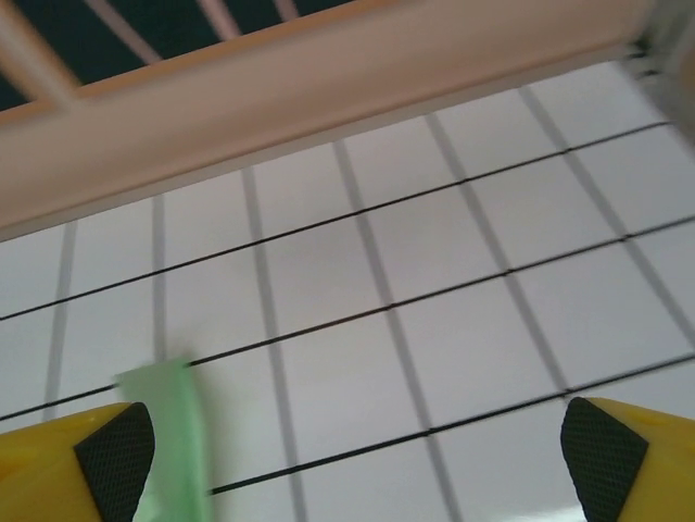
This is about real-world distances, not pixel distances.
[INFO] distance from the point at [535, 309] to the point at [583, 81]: 265 mm
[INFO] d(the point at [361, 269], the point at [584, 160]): 230 mm
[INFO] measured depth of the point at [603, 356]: 308 mm
